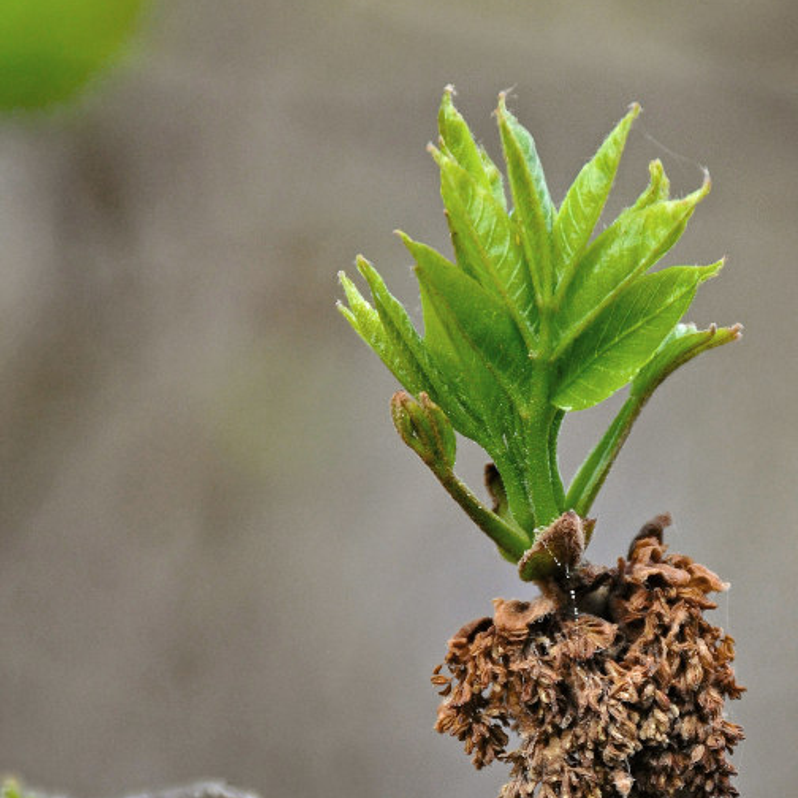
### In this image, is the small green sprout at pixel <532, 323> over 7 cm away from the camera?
Yep.

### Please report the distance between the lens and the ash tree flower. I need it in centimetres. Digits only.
15.1

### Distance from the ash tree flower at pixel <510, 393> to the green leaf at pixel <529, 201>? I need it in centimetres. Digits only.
1.6

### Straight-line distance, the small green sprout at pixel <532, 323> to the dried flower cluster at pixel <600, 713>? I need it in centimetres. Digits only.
3.4

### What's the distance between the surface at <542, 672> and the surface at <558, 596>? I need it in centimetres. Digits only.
1.1

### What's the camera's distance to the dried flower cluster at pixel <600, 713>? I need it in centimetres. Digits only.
14.0

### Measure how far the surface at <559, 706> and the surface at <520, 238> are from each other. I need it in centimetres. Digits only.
4.0

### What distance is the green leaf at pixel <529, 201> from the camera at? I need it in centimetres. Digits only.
14.6

